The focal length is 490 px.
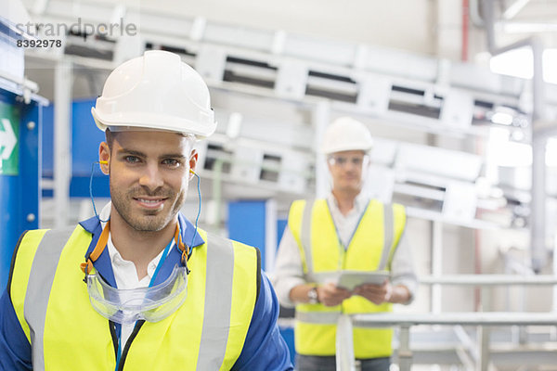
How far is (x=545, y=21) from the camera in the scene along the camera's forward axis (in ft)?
14.9

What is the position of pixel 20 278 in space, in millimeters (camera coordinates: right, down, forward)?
(-549, 199, 1052)

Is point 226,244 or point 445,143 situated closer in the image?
point 226,244

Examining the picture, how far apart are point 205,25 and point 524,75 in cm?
284

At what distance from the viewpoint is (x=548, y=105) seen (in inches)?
157

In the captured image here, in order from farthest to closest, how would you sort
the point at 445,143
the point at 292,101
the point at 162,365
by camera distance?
the point at 445,143 > the point at 292,101 > the point at 162,365

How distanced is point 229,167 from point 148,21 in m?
1.26

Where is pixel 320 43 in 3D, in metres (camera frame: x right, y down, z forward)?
(0.33, -1.11, 3.83)

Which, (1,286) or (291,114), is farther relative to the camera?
(291,114)

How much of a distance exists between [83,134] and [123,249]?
2.30 metres

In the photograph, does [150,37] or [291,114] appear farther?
[291,114]

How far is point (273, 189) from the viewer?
14.0 feet

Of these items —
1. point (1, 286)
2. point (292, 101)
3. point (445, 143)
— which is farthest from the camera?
point (445, 143)

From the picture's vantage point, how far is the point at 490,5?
423 cm

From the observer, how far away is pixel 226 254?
1.16 meters

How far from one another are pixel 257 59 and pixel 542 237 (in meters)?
2.58

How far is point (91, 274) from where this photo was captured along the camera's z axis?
1.07 meters

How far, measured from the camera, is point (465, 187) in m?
3.84

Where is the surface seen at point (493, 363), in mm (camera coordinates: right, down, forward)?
(1346, 1114, 3092)

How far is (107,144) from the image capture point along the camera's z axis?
111 cm

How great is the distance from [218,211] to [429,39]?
2528 mm

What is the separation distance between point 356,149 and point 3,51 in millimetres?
1462

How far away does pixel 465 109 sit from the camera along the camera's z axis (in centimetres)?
381
